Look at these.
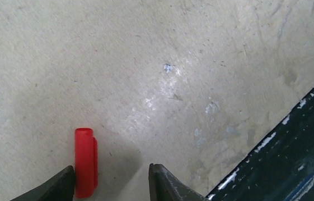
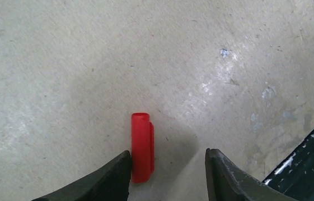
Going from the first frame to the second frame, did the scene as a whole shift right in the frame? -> yes
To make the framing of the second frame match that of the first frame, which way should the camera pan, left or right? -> right
